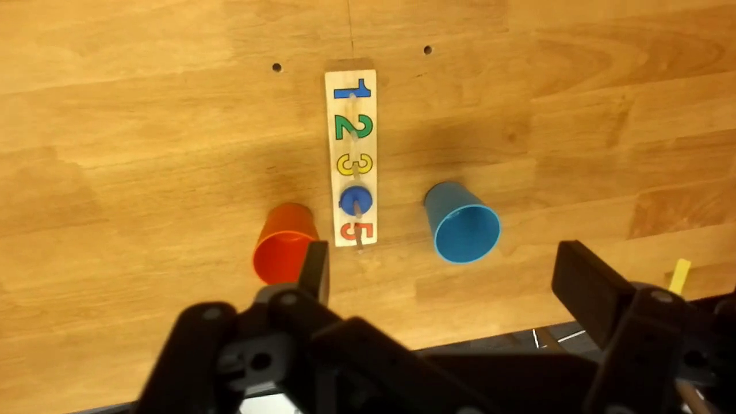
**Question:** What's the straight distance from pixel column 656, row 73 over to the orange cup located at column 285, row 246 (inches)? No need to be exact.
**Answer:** Around 19 inches.

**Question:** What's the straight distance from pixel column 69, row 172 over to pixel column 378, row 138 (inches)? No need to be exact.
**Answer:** Around 14 inches.

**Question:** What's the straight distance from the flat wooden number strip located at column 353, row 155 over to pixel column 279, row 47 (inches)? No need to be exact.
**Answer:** Around 5 inches.

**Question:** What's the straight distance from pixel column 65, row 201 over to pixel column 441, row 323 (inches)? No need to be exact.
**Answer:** Around 20 inches.

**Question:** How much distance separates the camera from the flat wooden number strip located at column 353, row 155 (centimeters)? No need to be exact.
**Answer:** Approximately 49 centimeters.

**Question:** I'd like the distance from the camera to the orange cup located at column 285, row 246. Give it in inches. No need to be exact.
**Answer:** The depth is 21 inches.

